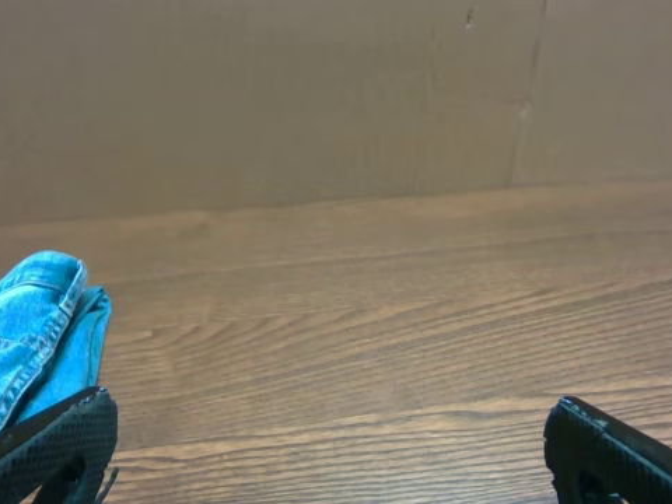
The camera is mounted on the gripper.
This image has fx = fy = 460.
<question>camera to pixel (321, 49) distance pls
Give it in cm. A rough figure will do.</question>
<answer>53 centimeters</answer>
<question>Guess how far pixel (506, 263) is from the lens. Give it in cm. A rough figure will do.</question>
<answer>48 centimeters</answer>
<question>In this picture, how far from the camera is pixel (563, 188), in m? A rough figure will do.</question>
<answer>0.67 meters</answer>
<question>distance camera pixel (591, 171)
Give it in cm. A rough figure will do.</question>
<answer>68 centimeters</answer>
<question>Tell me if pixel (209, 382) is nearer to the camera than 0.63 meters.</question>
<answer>yes</answer>
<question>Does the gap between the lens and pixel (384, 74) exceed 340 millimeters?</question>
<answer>yes</answer>
